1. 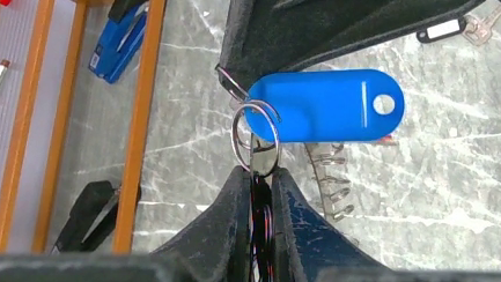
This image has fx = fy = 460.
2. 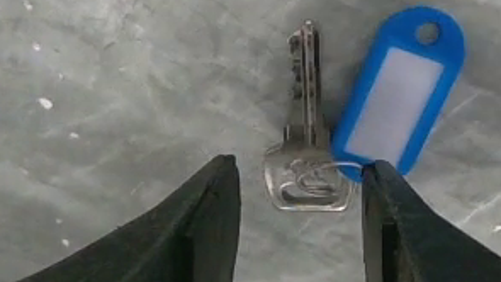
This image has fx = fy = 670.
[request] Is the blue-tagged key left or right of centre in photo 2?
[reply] right
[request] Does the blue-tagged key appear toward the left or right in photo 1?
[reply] right
